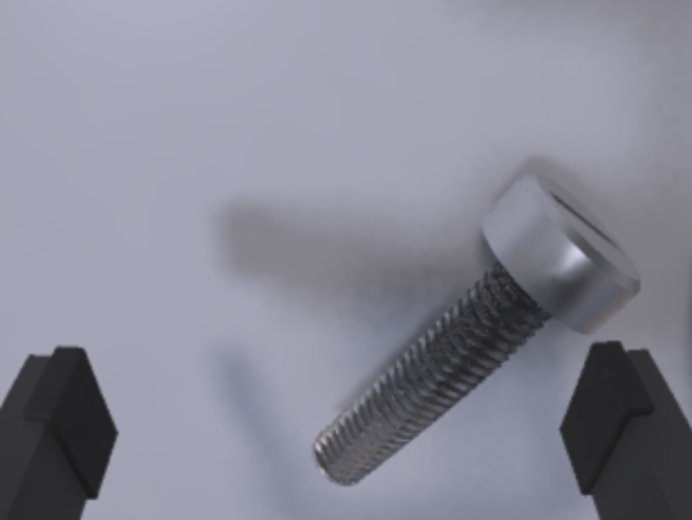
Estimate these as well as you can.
Query: From this vantage point, how far off is the bolt @ x=489, y=321 in mm? Digits only.
Result: 125
Query: For pixel x=469, y=415 and pixel x=442, y=149, which is farther from the camera?
Result: pixel x=469, y=415
Query: How far does pixel x=433, y=164 lie from the point of view of this shot in mm? Digits only.
Result: 131
Query: What is the true 3D distance from the bolt @ x=489, y=321 to pixel x=234, y=106 in mm? Digits only.
Result: 76
Query: Check: pixel x=164, y=205 nearer than 200 mm to camera? Reply YES or NO.
Result: YES
Query: Okay, pixel x=321, y=200 versus pixel x=88, y=10: which one's closer to the camera?
Result: pixel x=88, y=10
Query: Is pixel x=234, y=106 out past 280 mm from the camera? Reply YES or NO.
Result: NO
